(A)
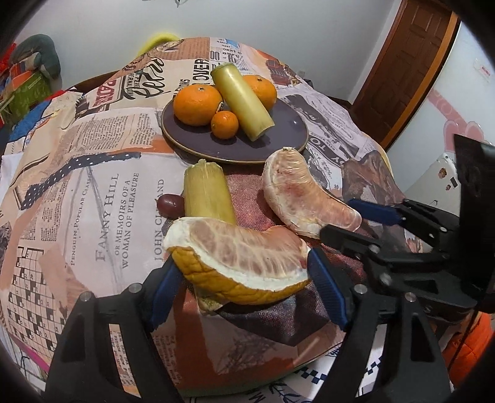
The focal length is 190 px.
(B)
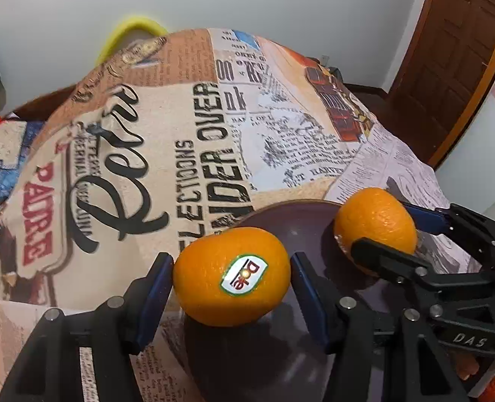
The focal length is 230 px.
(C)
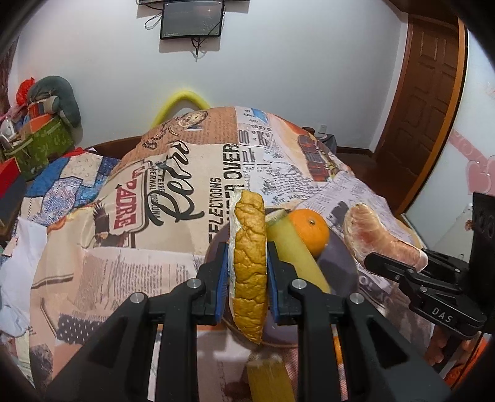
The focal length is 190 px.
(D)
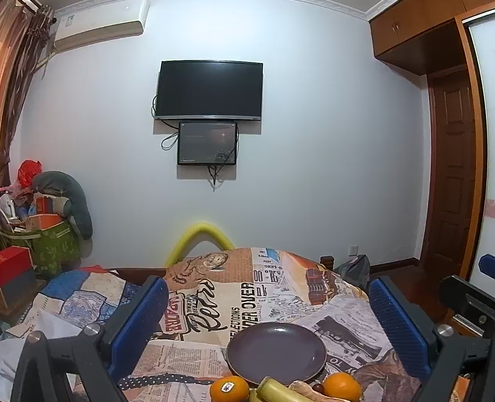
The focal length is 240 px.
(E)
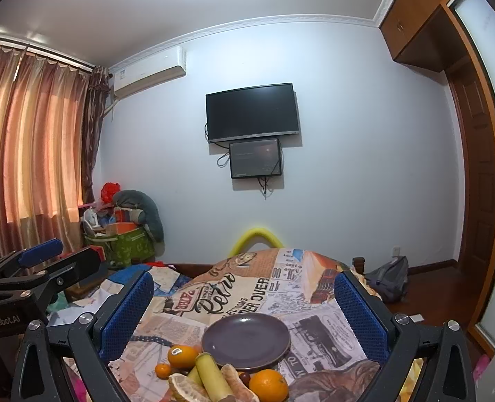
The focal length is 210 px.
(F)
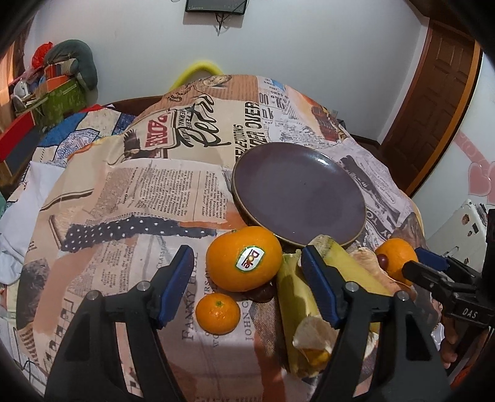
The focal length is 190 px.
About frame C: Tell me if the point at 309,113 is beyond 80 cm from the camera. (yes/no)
yes
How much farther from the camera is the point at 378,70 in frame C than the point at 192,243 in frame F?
111.3 cm
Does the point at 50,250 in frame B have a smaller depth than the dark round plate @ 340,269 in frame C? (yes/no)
yes
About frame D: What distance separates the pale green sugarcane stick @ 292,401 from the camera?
around 24.4 cm
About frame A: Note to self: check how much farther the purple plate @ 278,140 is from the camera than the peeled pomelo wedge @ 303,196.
around 8.7 cm
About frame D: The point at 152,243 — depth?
around 166.2 cm
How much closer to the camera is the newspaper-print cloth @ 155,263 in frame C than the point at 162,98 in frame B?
10.8 cm
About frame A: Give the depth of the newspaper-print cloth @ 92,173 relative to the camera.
around 14.0 cm
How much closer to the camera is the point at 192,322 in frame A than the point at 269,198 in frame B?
12.9 cm
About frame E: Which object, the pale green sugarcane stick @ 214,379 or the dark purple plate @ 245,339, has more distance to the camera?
the dark purple plate
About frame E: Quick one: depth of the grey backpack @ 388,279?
around 125.0 cm
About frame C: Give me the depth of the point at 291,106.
around 145.0 cm
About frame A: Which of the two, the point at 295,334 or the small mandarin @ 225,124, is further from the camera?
the small mandarin @ 225,124
